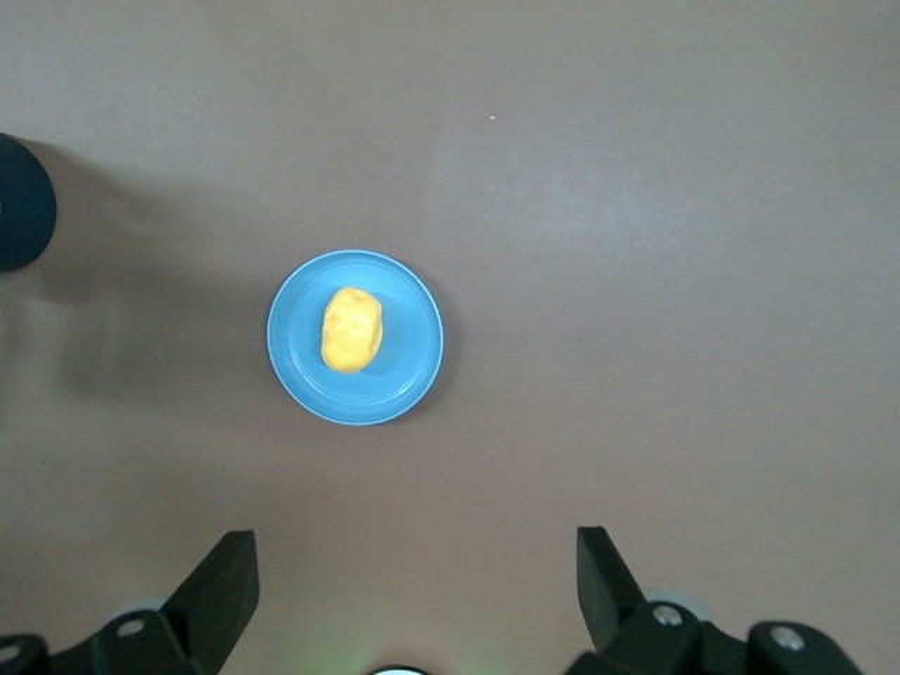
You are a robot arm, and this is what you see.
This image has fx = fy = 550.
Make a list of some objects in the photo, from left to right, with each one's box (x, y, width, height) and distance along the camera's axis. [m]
1. dark blue cup: [0, 134, 56, 137]; 0.572 m
2. blue plate: [267, 250, 176, 175]; 0.622 m
3. yellow potato: [321, 287, 61, 86]; 0.569 m

